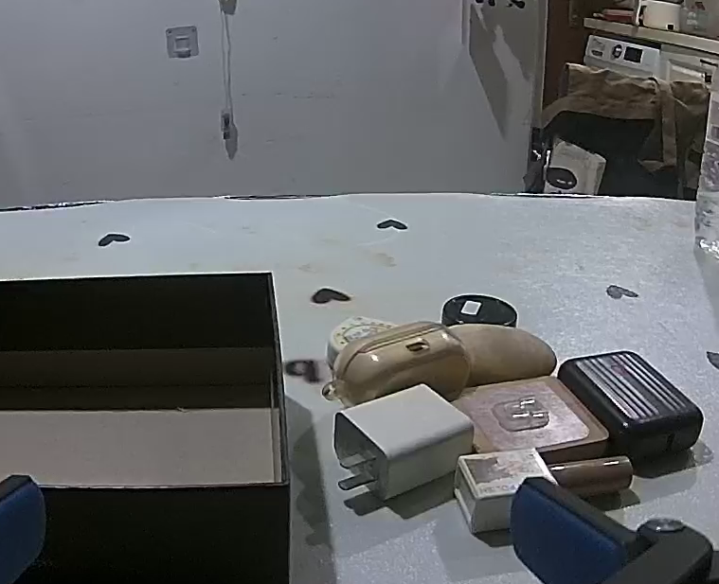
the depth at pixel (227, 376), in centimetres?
39.0
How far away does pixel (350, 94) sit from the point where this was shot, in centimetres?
124.9
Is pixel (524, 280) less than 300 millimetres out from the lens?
no
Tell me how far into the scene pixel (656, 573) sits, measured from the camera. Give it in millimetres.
81
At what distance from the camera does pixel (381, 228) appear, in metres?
0.650
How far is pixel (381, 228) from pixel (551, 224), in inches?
6.8
